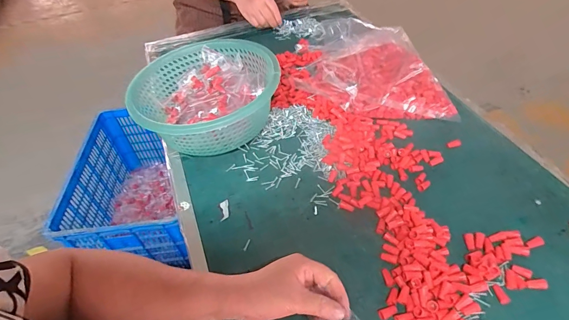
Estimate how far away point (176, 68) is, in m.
0.584
